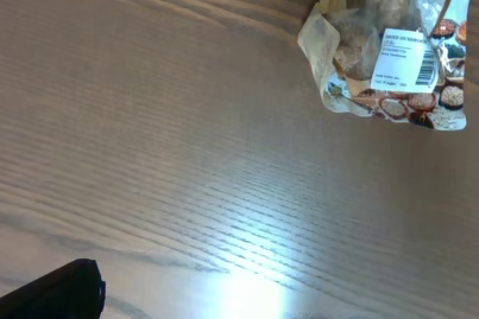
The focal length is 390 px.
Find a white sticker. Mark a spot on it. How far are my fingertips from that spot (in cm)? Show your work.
Where the fingertips would meet: pixel (282, 281), depth ≈ 9.5 cm
White sticker: pixel (405, 70), depth ≈ 25.8 cm
Ahead = object depth - fingertip depth = 25.8 - 9.5 = 16.3 cm
Right of the fingertips ≈ 8.1 cm
Down from the fingertips ≈ -8.4 cm
Total distance = √(ahead² + right² + down²) = √(16.3² + 8.1² + (-8.4)²) = 20.0 cm
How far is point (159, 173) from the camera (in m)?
0.298
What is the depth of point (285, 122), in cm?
29.0
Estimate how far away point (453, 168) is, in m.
0.288
